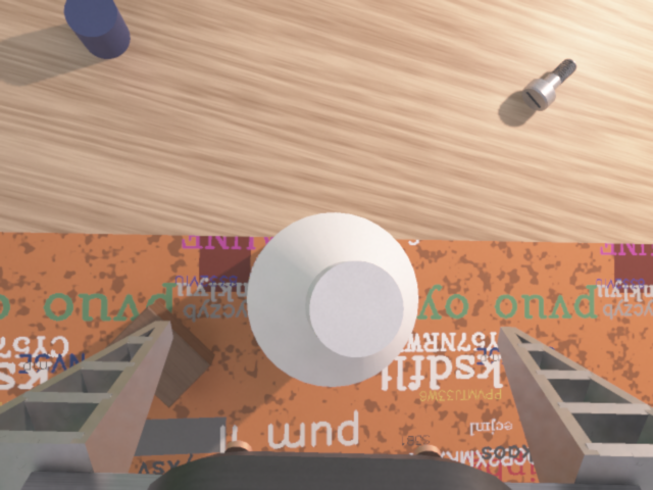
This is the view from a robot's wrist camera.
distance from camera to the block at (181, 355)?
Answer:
25 centimeters
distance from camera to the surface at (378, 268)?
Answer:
16 centimeters
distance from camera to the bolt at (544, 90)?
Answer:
30 centimeters
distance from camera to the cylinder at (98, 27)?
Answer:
26 centimeters
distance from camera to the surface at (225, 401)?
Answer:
29 centimeters
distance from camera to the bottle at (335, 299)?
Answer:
16 centimeters
